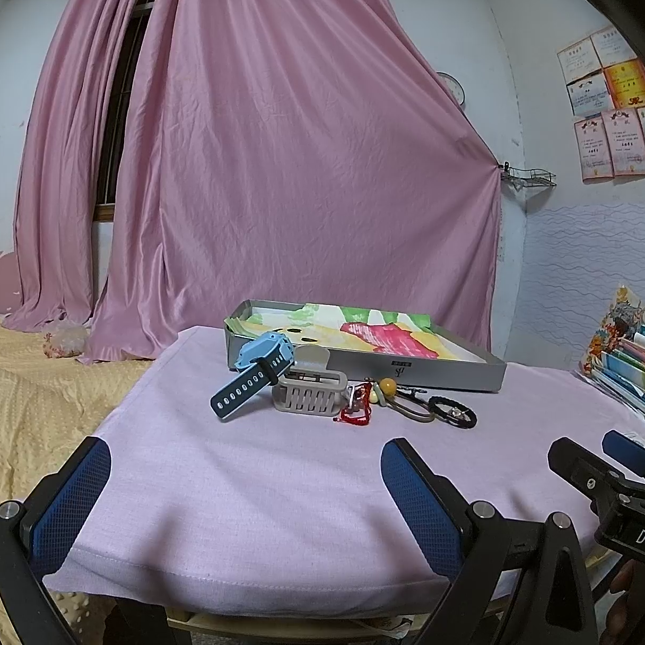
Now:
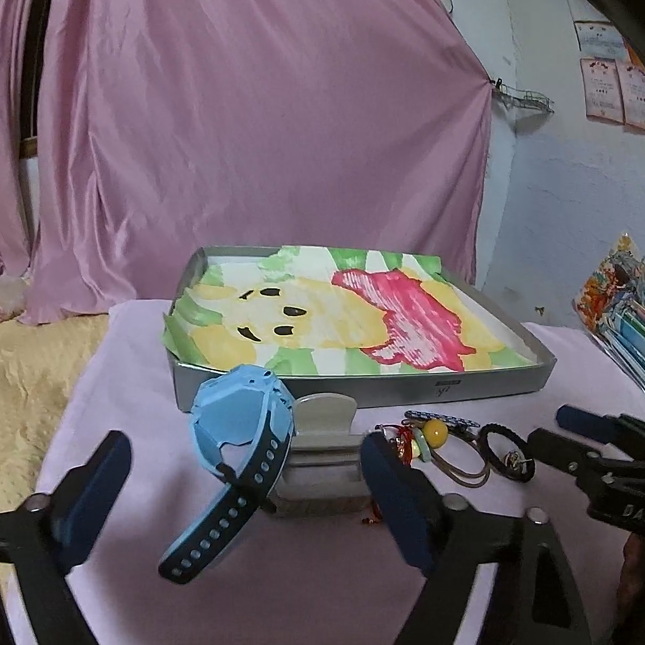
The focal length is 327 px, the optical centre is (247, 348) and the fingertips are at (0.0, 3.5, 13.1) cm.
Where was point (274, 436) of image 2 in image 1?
[281, 354]
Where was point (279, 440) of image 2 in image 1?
[284, 358]
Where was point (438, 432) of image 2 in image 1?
[390, 384]
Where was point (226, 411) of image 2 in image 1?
[257, 354]
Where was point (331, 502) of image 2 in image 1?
[311, 393]
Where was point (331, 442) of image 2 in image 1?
[314, 370]
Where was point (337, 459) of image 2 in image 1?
[317, 378]
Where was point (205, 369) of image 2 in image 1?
[247, 337]
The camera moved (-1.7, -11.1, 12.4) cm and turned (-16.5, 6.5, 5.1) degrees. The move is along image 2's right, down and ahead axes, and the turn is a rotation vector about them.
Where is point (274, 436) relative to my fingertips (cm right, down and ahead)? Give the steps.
In image 1: (281, 354)
Lens distortion: small
Without the rotation = (281, 354) rotated by (16.5, -6.5, -5.1) degrees = (240, 256)
Parallax in y = 256 - 436 = -180 px
Pixels from centre = 256 - 348 = -92 px
Depth = (focal length * move down - pixels from centre * move ahead) / parallax = (327 * (-11.1) - (-92) * 12.4) / (-180) = (-3629.7 - (-1140.8)) / (-180) = -2488.9 / (-180) = 13.8 cm
Right of the camera = (x - centre x) * depth / focal length = (274 - 247) * 13.8 / 327 = 1.1 cm
Down from the camera = (y - centre y) * depth / focal length = (436 - 348) * 13.8 / 327 = 3.7 cm
Offset = (right, down, depth) - fingertips = (1.1, 3.7, 13.8) - (0.0, 3.5, 13.1) = (1.1, 0.2, 0.7) cm
Between the fingers? maybe
